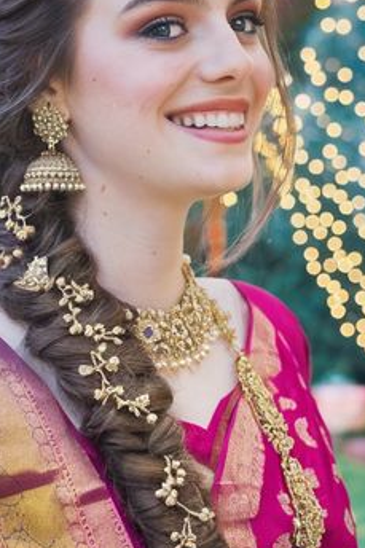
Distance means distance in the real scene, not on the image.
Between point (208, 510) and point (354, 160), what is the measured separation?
430cm

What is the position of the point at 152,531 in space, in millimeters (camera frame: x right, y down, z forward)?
(-38, 320, 1375)

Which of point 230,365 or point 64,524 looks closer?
point 64,524

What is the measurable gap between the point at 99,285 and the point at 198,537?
1.21 feet

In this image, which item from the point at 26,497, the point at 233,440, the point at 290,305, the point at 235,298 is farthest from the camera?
the point at 290,305

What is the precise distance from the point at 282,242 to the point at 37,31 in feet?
14.9

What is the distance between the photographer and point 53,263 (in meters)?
1.51

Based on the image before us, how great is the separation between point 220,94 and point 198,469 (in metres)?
0.50

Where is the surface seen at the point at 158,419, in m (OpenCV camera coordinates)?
(-0.03, 0.19, 1.45)

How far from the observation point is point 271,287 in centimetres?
622

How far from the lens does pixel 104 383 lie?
144 cm

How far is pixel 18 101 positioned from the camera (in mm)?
1481

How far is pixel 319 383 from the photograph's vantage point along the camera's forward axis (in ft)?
21.2

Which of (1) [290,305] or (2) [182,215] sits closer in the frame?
(2) [182,215]

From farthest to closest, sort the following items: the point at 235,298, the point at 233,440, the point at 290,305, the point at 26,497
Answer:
1. the point at 290,305
2. the point at 235,298
3. the point at 233,440
4. the point at 26,497

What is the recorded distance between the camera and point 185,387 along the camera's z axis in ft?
5.22

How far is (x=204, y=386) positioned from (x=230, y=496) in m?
0.18

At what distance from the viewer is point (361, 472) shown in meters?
6.48

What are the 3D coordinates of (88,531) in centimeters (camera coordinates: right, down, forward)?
(-12, 32, 135)

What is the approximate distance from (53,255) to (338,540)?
0.58 m

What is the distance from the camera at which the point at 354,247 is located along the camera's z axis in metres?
5.86

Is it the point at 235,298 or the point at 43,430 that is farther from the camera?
the point at 235,298

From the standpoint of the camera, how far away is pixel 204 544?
139 centimetres
